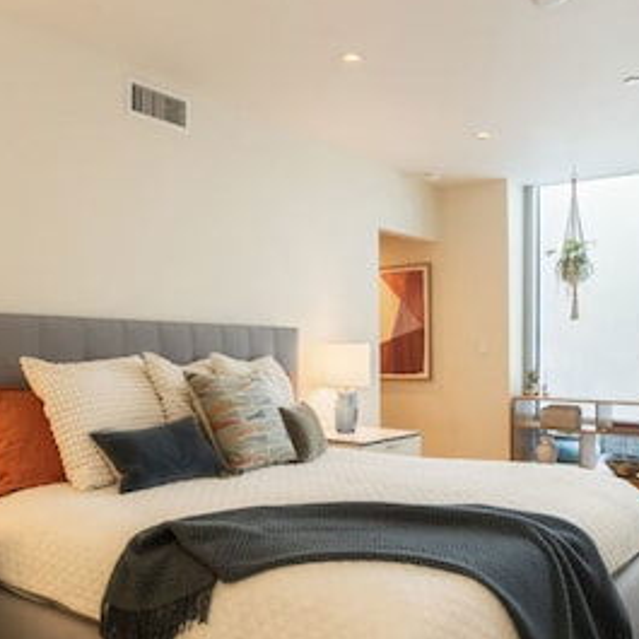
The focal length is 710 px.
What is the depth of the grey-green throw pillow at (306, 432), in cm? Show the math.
Opposite edges: (295, 402), (314, 460)
True size ≈ 30.4 cm
Size in pixels = sqrt((314 - 295)^2 + (460 - 402)^2) = 61 px
Depth = focal length * true size / size in pixels = 710 * 30.4 / 61 = 353.8 cm
